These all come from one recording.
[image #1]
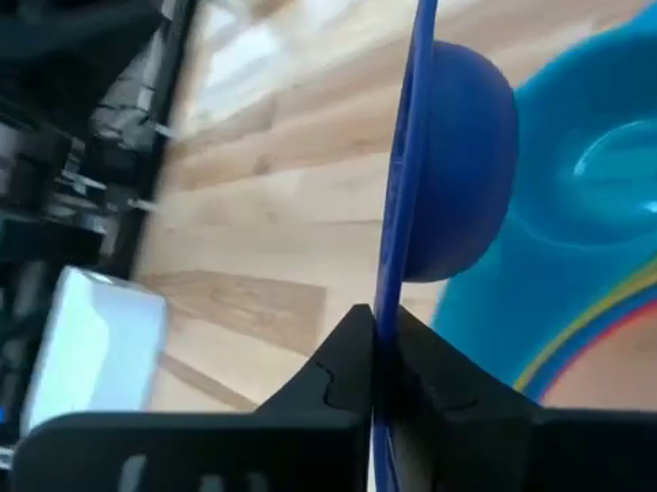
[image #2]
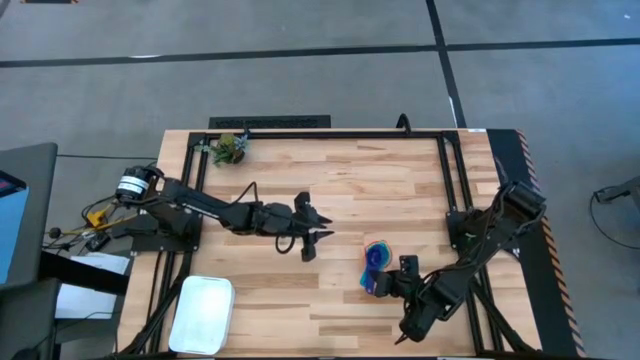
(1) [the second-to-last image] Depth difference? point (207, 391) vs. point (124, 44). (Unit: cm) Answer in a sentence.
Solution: Point (207, 391) is more remote from the camera than point (124, 44) by 18.7 centimeters.
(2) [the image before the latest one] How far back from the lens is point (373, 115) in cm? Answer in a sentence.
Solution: The photo places point (373, 115) at a depth of 29.7 centimeters.
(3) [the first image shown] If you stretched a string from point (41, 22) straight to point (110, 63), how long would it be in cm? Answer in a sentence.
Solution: The vector from point (41, 22) to point (110, 63) has a length of 2.7 centimeters.
